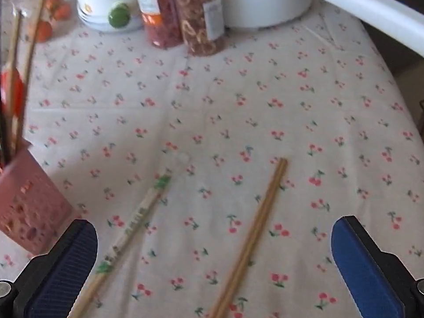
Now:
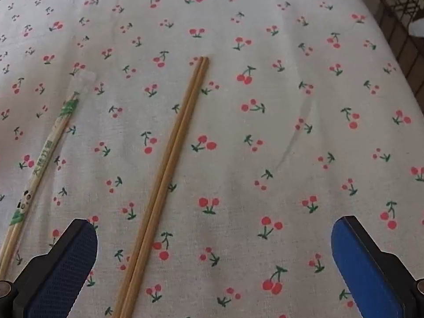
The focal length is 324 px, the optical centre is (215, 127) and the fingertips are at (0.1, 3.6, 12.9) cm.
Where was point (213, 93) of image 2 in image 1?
[289, 190]
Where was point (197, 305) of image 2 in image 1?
out of view
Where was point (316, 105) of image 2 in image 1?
[370, 208]
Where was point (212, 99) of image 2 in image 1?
[288, 195]
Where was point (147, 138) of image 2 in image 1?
[232, 220]
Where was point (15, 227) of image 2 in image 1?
[100, 276]
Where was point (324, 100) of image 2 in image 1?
[376, 205]
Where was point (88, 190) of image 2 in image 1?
[176, 255]
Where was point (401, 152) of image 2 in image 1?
out of view
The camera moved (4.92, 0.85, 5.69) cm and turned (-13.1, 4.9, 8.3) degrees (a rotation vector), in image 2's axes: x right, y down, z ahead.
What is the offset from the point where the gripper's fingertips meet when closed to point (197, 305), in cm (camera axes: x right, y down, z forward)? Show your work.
In image 1: out of view, so can't triangulate
Estimated depth ~ 18.2 cm
Right of the camera ~ -1.2 cm
Down from the camera ~ 11.3 cm
From the fingertips = (right, down, depth) - fingertips = (-1.2, 11.3, 18.2) - (0.1, 3.6, 12.9) = (-1.3, 7.7, 5.3) cm
Is that point where the fingertips would close? no
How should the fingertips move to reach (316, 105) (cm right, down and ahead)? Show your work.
In image 1: (370, 208)
Lens distortion: too large to triangulate
Estimated depth ~ 23.9 cm
Right of the camera ~ 7.7 cm
Down from the camera ~ -1.7 cm
From the fingertips = (right, down, depth) - fingertips = (7.7, -1.7, 23.9) - (0.1, 3.6, 12.9) = (7.6, -5.3, 11.0) cm
Is that point where the fingertips would close? no
